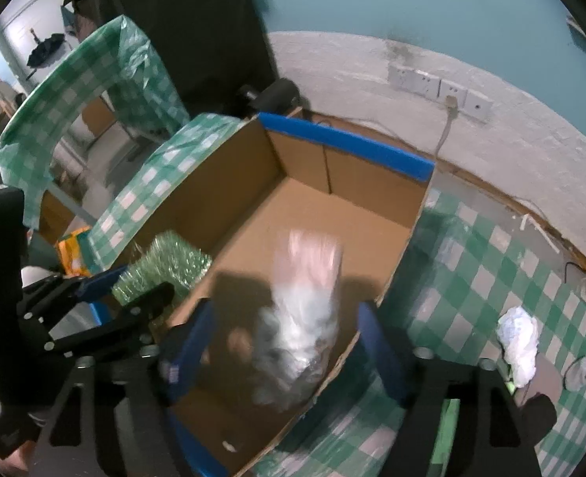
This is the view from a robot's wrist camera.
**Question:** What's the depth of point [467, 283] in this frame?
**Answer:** Close to 0.221 metres.

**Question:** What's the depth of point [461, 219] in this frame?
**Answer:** Close to 0.250 metres.

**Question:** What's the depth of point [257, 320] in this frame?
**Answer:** Close to 0.266 metres.

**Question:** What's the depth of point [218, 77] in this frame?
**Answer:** Close to 0.705 metres.

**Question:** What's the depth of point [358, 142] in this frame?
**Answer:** Close to 0.225 metres.

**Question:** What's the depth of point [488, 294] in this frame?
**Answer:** Close to 0.213 metres.

